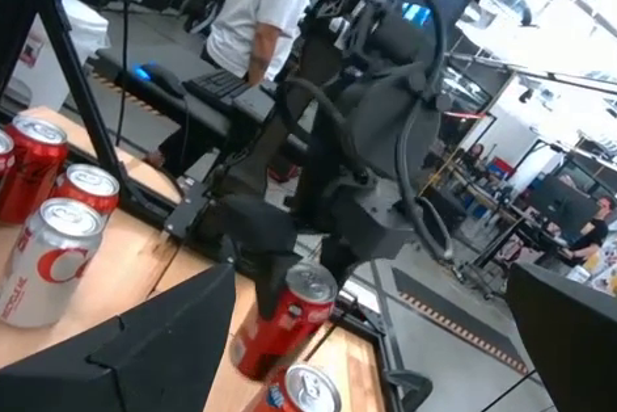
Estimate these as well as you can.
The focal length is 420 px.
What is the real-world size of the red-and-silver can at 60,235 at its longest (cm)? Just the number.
13.1
